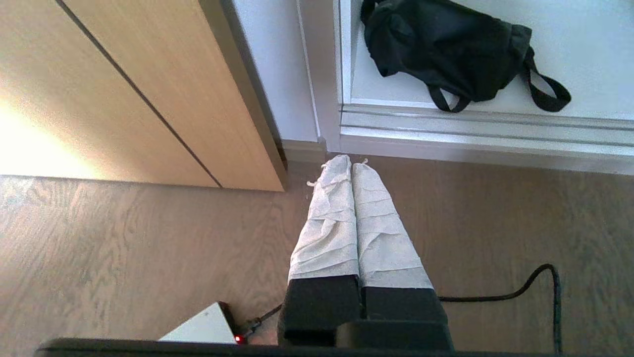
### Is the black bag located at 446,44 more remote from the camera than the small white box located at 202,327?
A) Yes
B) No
A

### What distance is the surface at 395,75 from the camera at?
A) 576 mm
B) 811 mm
B

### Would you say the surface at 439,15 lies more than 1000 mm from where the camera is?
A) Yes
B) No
B

